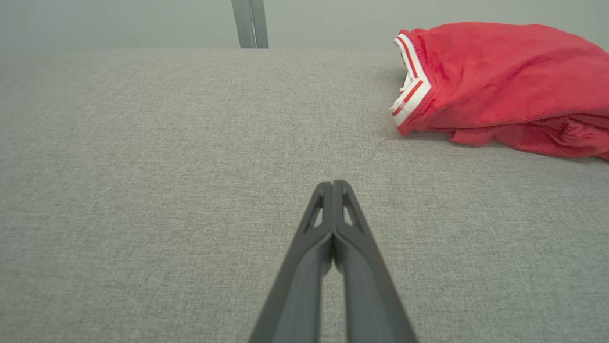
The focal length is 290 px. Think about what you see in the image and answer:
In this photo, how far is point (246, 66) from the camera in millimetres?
352

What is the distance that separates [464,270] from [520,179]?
0.104 meters

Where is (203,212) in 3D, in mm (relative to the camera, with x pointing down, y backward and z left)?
(29, -201, 69)

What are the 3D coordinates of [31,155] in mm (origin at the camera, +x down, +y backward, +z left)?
(-14, -246, 232)

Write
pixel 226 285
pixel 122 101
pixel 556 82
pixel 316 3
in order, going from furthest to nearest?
pixel 316 3
pixel 122 101
pixel 556 82
pixel 226 285

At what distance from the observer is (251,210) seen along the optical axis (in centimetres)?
20.1

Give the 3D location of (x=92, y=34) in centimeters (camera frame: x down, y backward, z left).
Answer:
(-31.4, -65.6, 48.7)

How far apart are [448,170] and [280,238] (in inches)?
5.62

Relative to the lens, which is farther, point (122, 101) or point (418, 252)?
point (122, 101)

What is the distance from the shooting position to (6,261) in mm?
178

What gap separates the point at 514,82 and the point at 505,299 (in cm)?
17.6

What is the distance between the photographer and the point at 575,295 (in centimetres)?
15.6

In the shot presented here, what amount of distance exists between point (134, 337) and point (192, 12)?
2.155 ft

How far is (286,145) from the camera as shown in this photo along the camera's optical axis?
24.4 cm

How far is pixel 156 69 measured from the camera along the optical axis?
353mm

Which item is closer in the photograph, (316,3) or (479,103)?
(479,103)

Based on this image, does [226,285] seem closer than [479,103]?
Yes

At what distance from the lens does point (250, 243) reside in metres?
0.185

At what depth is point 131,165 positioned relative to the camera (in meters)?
0.232

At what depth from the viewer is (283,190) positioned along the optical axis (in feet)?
0.692

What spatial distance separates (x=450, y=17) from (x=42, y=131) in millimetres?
713

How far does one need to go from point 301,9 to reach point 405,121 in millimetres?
488

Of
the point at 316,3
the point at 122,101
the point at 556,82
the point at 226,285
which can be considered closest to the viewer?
the point at 226,285
